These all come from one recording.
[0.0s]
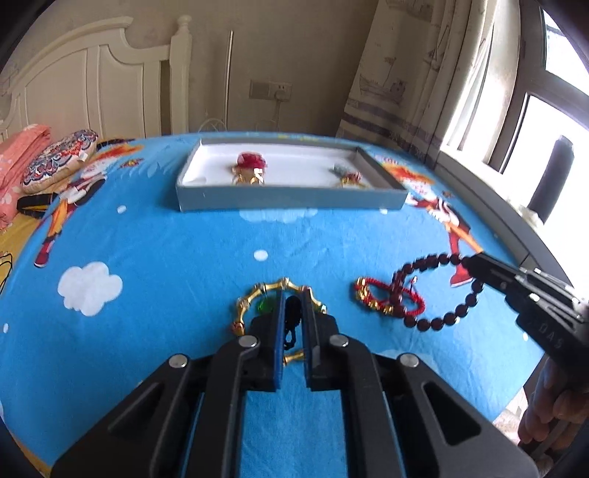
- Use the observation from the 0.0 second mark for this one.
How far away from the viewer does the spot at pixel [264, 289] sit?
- About 0.173 meters from the camera.
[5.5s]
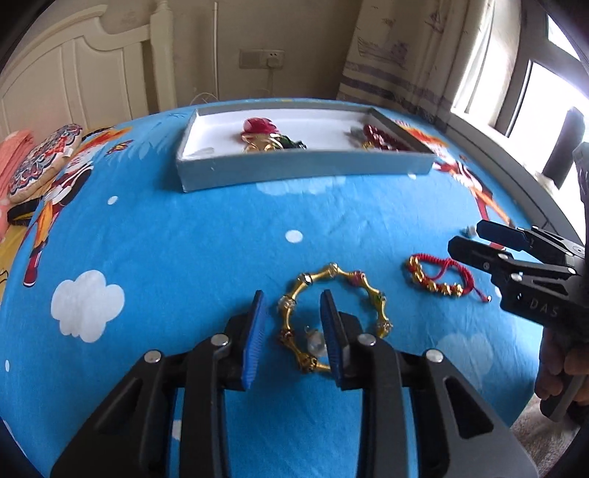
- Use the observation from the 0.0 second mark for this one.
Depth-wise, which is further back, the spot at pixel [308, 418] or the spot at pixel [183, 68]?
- The spot at pixel [183, 68] lies farther out.
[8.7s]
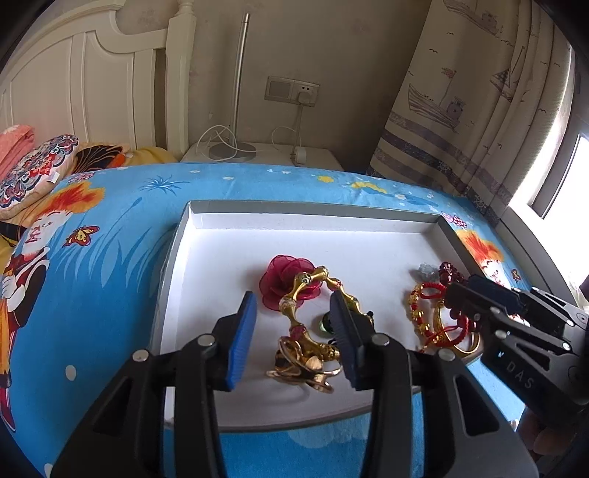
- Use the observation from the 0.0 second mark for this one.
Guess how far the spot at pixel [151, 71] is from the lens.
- Roughly 0.580 meters.
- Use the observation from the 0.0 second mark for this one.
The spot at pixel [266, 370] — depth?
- The camera is 0.069 meters from the spot at pixel [266, 370].
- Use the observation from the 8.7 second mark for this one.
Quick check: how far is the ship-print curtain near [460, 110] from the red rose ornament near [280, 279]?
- The distance is about 0.653 meters.
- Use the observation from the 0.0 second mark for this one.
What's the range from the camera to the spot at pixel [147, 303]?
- Looks like 0.149 meters.
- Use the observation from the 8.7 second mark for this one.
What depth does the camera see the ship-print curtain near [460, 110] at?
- The depth is 0.412 meters.
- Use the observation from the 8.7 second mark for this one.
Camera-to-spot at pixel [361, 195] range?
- Maybe 0.294 meters.
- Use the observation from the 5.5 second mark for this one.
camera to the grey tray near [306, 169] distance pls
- About 0.207 meters.
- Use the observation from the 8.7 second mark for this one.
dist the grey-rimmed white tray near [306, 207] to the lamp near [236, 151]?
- About 0.515 meters, straight-line.
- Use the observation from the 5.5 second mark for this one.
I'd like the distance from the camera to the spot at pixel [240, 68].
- It's 0.689 meters away.
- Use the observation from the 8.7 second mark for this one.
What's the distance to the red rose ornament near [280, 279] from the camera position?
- Looks like 0.154 meters.
